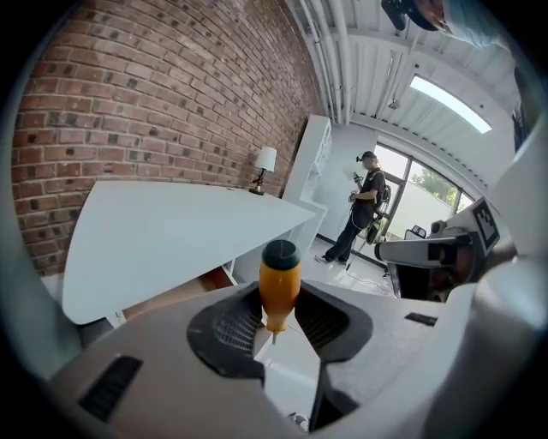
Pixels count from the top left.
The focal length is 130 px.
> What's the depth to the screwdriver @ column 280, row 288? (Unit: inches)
3.2 in
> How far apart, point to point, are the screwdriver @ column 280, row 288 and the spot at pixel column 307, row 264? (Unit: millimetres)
1810 mm
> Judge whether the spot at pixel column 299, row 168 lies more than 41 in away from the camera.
yes
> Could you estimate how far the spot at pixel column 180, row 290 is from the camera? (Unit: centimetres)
31.7 cm
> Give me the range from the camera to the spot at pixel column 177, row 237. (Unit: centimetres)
23.4 cm
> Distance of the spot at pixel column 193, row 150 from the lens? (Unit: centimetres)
61.1 cm
